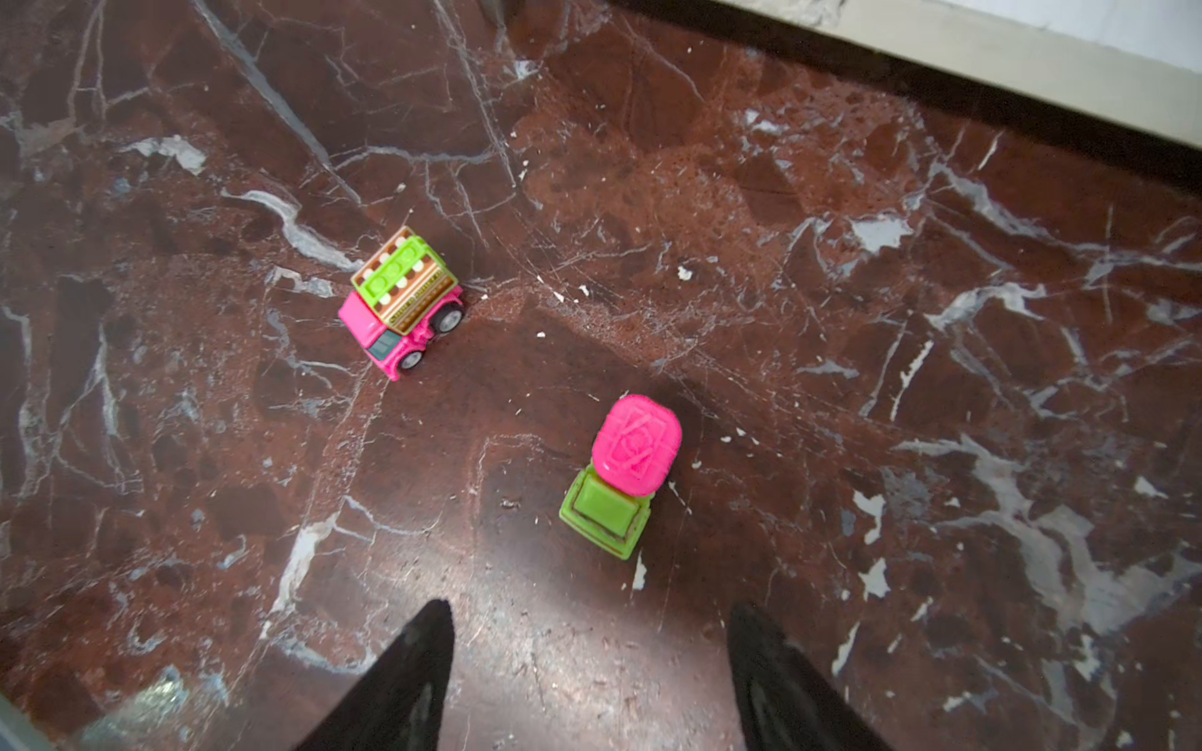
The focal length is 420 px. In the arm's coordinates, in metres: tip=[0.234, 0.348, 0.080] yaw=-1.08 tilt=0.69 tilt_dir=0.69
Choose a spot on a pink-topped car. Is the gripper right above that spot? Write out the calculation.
Pink-topped car: at (402, 306)
Going straight down, the gripper lands at: (609, 557)
Gap right in the picture ~ -0.072 m
Gap up in the picture ~ 0.086 m
Picture right, in the arm's axes = (cos(yaw), sin(yaw)) = (cos(-1.08), sin(-1.08)) = (0.471, -0.882)
Picture up, in the arm's axes = (-sin(yaw), cos(yaw)) = (0.882, 0.471)
Move = gap right * picture right + gap up * picture up = -0.072 * (0.471, -0.882) + 0.086 * (0.882, 0.471) = (0.042, 0.104) m
Target = tip + move = (0.234, 0.348) + (0.042, 0.104) = (0.276, 0.452) m
Distance to move = sqrt(0.042**2 + 0.104**2) = 0.112 m
Lined up (within 0.02 m)? 0.112 >= 0.02, so no
